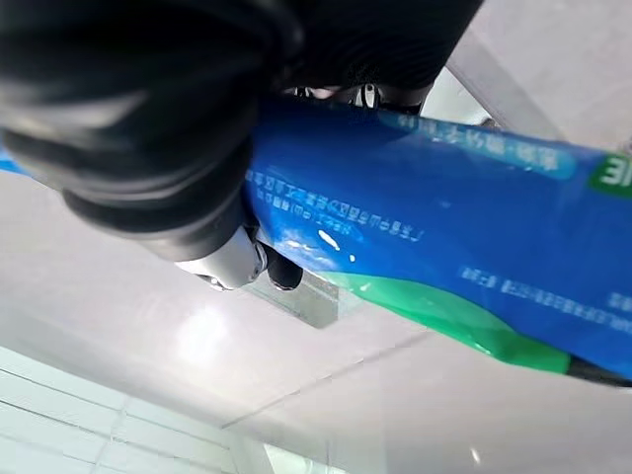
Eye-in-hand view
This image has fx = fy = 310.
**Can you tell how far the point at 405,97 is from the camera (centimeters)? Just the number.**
10.5

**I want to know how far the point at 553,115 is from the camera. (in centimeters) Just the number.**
47.0

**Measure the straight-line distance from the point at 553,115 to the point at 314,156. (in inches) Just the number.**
22.3

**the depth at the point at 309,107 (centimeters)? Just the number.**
9.4

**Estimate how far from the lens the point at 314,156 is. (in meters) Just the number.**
0.084

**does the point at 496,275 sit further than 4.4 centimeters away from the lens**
yes

